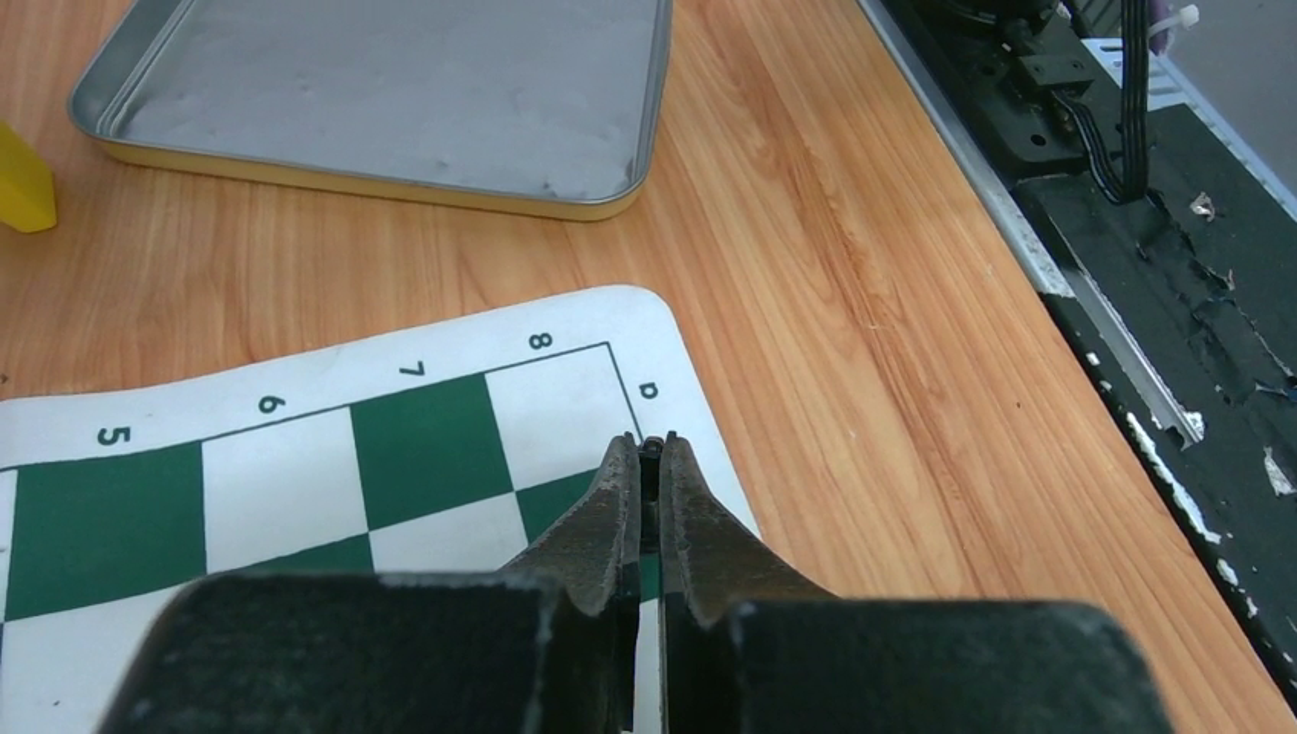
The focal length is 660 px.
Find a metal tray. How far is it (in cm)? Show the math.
Location: (461, 103)
Edges: (69, 110), (658, 110)
Span in pixels = 658 - 69 = 589 px
True span: about 19.0 cm
Distance = focal length * true span / span in pixels = 660 * 19.0 / 589 = 21.3 cm
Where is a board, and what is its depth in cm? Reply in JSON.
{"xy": [393, 451], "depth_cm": 17.5}
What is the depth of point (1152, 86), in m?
0.28
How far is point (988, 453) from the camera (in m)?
0.20
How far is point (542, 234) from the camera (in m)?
0.22
